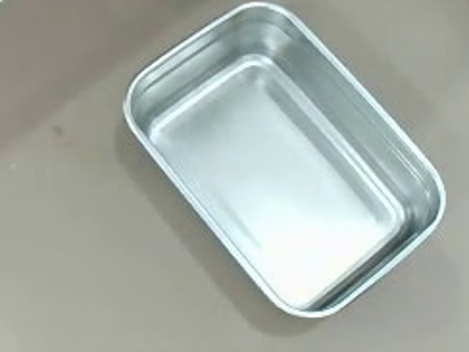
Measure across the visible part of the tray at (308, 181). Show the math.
Physical size ≈ 12.9 cm
Edges: (206, 221), (362, 90)
Size in the image = √((362 - 206)² + (221 - 90)²) = 204 px
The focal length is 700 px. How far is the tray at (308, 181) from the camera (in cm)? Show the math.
Depth = focal length · physical size / size in the image = 700 · 12.9 / 204 = 44.3 cm
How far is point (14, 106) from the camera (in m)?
0.470
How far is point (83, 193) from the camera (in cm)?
45.3
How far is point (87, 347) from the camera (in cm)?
43.0
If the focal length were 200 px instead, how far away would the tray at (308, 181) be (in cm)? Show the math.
Depth = focal length · physical size / size in the image = 200 · 12.9 / 204 = 12.6 cm
